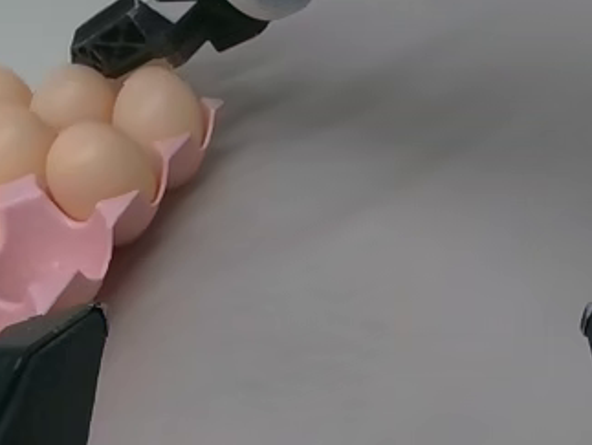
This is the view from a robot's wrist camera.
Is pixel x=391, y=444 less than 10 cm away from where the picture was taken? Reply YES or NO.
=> NO
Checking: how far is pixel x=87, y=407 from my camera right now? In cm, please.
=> Looks like 9.0 cm.
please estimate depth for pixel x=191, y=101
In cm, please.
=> That's 31.2 cm.
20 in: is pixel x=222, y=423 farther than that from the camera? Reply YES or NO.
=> NO
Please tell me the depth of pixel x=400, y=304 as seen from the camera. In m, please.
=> Approximately 0.246 m.
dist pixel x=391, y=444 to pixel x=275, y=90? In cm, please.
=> Best guess: 23.0 cm.
